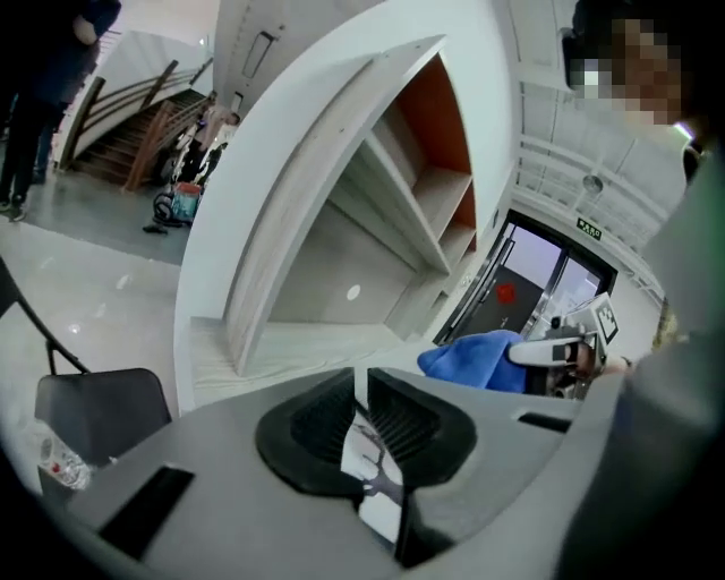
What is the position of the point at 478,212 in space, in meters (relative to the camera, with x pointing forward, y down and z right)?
(0.912, -0.492, 0.746)

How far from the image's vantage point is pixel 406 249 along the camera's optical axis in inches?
21.18

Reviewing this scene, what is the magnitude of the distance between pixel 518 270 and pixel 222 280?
3.169 meters

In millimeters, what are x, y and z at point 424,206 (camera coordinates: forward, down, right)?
(407, -217, 164)

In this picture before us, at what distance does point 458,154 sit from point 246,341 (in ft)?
1.799

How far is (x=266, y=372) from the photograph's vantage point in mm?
228

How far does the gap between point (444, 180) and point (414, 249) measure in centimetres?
24.3

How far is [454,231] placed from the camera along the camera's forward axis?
0.638 metres

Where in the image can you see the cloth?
(476, 364)

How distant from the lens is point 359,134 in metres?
0.135

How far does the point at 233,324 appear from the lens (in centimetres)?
22.5

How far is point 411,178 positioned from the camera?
405 mm

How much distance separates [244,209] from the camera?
8.11 inches

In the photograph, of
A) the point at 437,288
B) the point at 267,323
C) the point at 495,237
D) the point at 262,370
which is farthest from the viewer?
the point at 495,237

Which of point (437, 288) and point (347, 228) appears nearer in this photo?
point (347, 228)

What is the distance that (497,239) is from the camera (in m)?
2.057

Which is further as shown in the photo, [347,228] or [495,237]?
[495,237]

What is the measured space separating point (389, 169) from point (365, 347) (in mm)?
433
